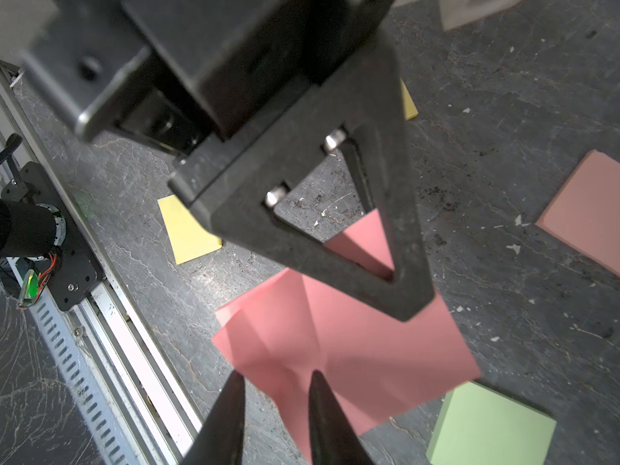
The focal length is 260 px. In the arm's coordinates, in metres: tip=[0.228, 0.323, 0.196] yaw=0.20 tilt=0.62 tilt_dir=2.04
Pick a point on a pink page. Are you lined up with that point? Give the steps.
Pink page: at (297, 328)
Where the gripper would land if lowered vertically: (283, 375)
Error right in the image ≈ 0.006 m
Error up in the image ≈ 0.017 m
Image right, in the arm's axes = (cos(yaw), sin(yaw)) = (cos(0.20), sin(0.20)) = (0.980, 0.199)
Image up, in the arm's axes = (-sin(yaw), cos(yaw)) = (-0.199, 0.980)
Move = error right * image right + error up * image up = 0.006 * (0.980, 0.199) + 0.017 * (-0.199, 0.980) = (0.002, 0.018) m
New position = tip + move = (0.228, 0.323) + (0.002, 0.018) = (0.230, 0.341) m
Distance to move = sqrt(0.002^2 + 0.018^2) = 0.018 m
Lined up (within 0.02 m)? 0.018 < 0.02, so yes
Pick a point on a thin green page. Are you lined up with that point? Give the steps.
Thin green page: at (490, 430)
Where the gripper would land if lowered vertically: (283, 375)
Error right in the image ≈ 0.155 m
Error up in the image ≈ -0.091 m
Image right, in the arm's axes = (cos(yaw), sin(yaw)) = (cos(0.20), sin(0.20)) = (0.980, 0.199)
Image up, in the arm's axes = (-sin(yaw), cos(yaw)) = (-0.199, 0.980)
Move = error right * image right + error up * image up = 0.155 * (0.980, 0.199) + (-0.091) * (-0.199, 0.980) = (0.170, -0.058) m
New position = tip + move = (0.228, 0.323) + (0.170, -0.058) = (0.398, 0.265) m
Distance to move = sqrt(0.170^2 + (-0.058)^2) = 0.180 m
Lined up (within 0.02 m)? 0.180 >= 0.02, so no
